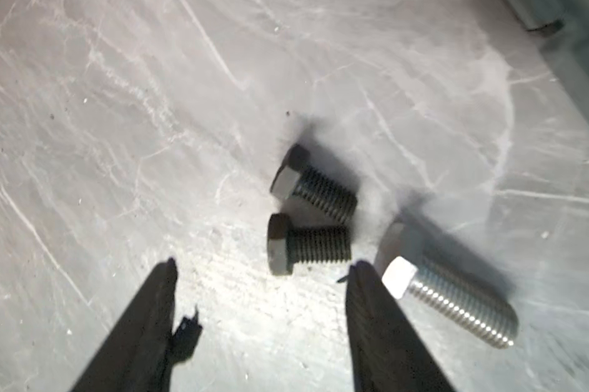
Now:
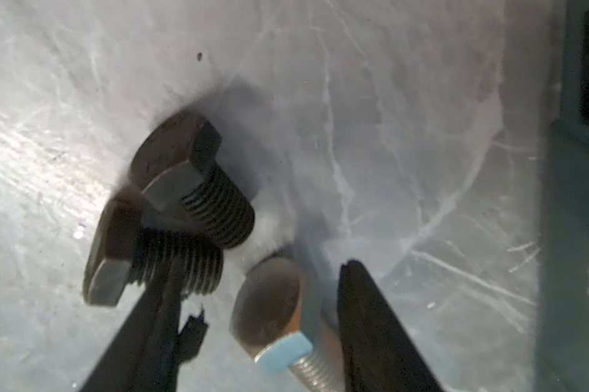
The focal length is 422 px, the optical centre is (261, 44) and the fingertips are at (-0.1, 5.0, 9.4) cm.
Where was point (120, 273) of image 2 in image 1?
[281, 248]
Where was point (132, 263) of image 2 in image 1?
[287, 243]
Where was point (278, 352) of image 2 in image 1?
[393, 279]
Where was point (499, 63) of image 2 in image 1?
[476, 27]
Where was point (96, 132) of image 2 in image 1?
[254, 181]
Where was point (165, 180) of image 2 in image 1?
[279, 183]
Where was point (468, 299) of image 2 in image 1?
[579, 219]
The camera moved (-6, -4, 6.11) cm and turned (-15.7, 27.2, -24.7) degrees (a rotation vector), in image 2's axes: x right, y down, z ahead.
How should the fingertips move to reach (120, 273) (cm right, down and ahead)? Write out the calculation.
Match in image 1: (281, 248)
Lens distortion: small
Corrected for the turn = (281, 248) rotated by (15.7, -27.2, 24.7) degrees = (11, 83)
Disparity in y = 83 - 273 = -190 px
Pixels from centre = 83 - 44 = 39 px
Depth = (focal length * move down - pixels from centre * move ahead) / disparity = (422 * (-4) - 39 * 6.11) / (-190) = (-1688 - 238.29) / (-190) = -1926.29 / (-190) = 10.1 cm
Right of the camera ~ -3.4 cm
Down from the camera ~ 5.1 cm
Offset = (right, down, depth) - fingertips = (-3.4, 5.1, 10.1) - (-0.1, 5.0, 9.4) = (-3.3, 0.1, 0.7) cm
Between the fingers? maybe
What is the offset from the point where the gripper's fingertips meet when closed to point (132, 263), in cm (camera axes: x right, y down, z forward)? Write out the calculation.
Match in image 1: (287, 243)
Lens distortion: small
Corrected for the turn = (287, 243) rotated by (15.7, -27.2, 24.7) degrees = (20, 80)
Disparity in y = 80 - 263 = -183 px
Pixels from centre = 80 - 44 = 36 px
Depth = (focal length * move down - pixels from centre * move ahead) / disparity = (422 * (-4) - 36 * 6.11) / (-183) = (-1688 - 219.96) / (-183) = -1907.96 / (-183) = 10.4 cm
Right of the camera ~ -3.2 cm
Down from the camera ~ 5.1 cm
Offset = (right, down, depth) - fingertips = (-3.2, 5.1, 10.4) - (-0.1, 5.0, 9.4) = (-3.1, 0.1, 1.0) cm
Between the fingers? maybe
